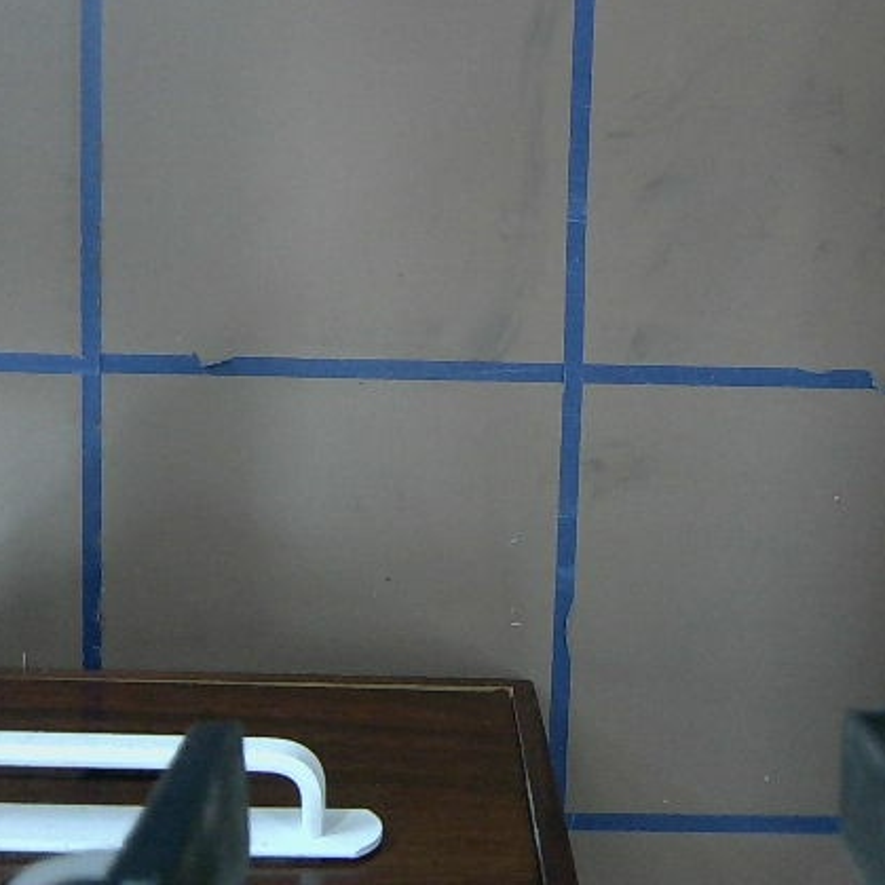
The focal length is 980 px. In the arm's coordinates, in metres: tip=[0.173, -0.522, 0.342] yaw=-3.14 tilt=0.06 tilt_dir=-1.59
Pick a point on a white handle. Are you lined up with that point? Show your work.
White handle: at (26, 748)
Spot straight below the gripper: (490, 470)
Offset right in the picture ≈ -0.168 m
Offset up in the picture ≈ -0.075 m
Picture right, in the arm's axes = (cos(yaw), sin(yaw)) = (cos(-3.14), sin(-3.14)) = (-1.000, -0.002)
Picture up, in the arm's axes = (-sin(yaw), cos(yaw)) = (0.002, -1.000)
Move = offset right * picture right + offset up * picture up = -0.168 * (-1.000, -0.002) + (-0.075) * (0.002, -1.000) = (0.168, 0.075) m
Goal = tip + move = (0.173, -0.522) + (0.168, 0.075) = (0.341, -0.447) m
Distance to move = sqrt(0.168^2 + 0.075^2) = 0.184 m
Lined up (within 0.02 m)? 0.184 >= 0.02, so no
